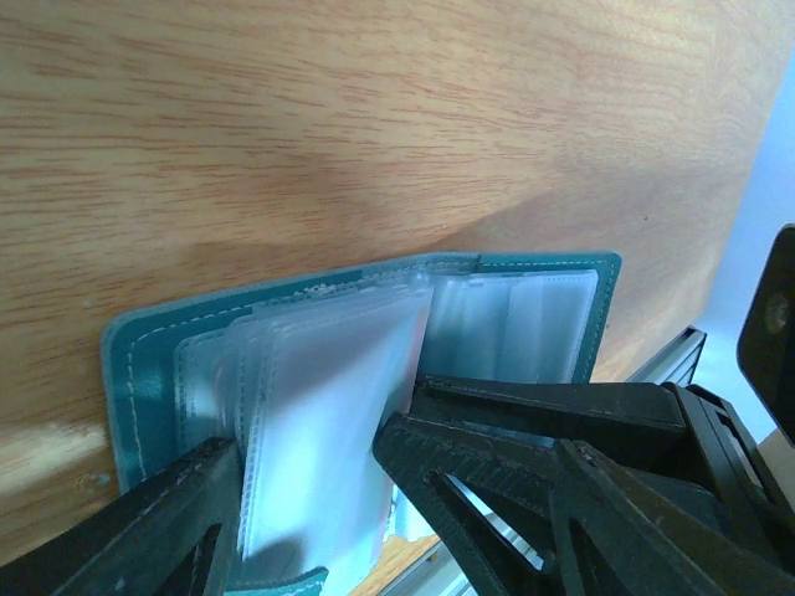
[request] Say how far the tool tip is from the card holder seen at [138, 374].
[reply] 5.1 cm in a straight line.
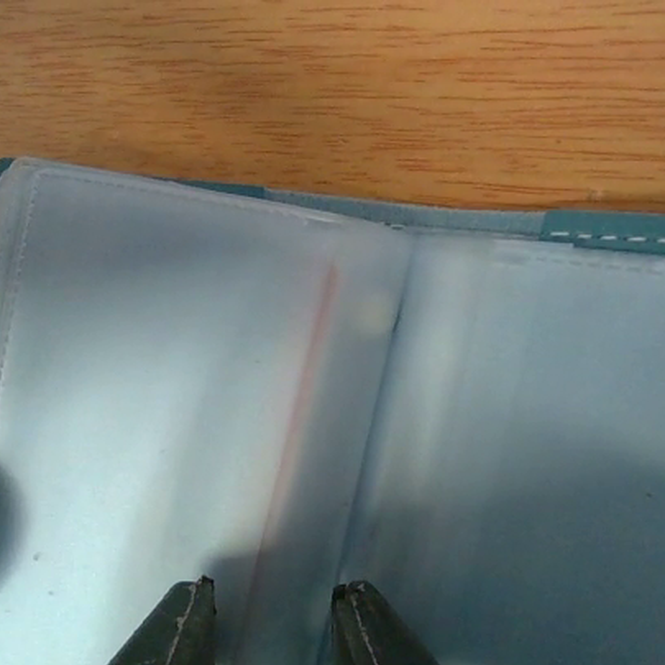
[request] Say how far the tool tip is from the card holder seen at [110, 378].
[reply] 4.3 cm in a straight line.
